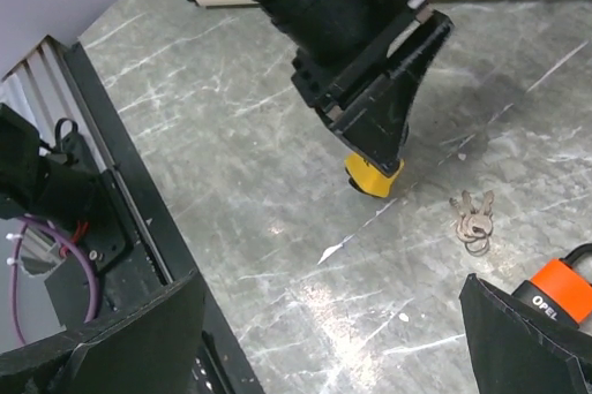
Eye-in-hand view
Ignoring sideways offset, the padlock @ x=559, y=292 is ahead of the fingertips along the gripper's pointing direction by 8cm.
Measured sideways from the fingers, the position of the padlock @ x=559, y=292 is 15cm to the right.
